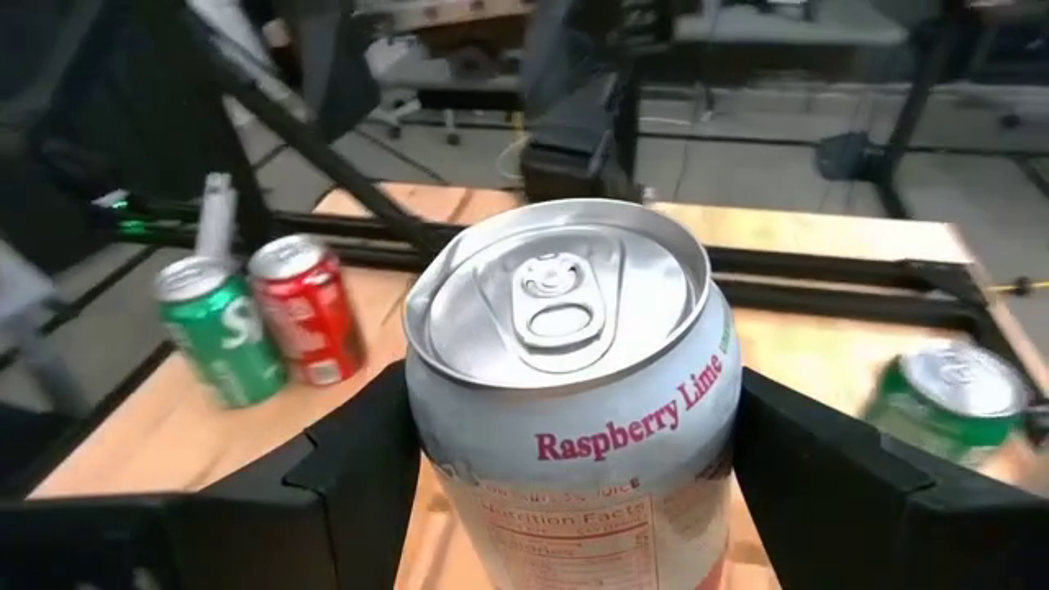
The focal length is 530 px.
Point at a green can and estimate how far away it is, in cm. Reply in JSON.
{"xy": [208, 313], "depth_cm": 38.4}
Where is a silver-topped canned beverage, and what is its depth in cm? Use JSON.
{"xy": [574, 346], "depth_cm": 8.1}
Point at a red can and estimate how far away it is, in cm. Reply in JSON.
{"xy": [292, 267], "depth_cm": 39.7}
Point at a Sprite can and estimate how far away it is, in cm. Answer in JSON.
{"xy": [948, 402], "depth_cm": 27.5}
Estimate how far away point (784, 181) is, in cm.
233.9
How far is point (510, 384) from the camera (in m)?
0.076
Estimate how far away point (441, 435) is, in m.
0.085
